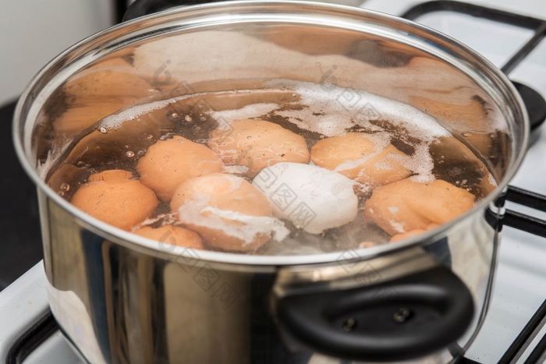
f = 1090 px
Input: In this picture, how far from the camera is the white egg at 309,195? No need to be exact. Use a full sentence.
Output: From where the picture was taken, the white egg at 309,195 is about 52 cm away.
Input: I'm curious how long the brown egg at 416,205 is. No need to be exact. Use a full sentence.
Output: Tip to tip, the brown egg at 416,205 measures about 5 cm.
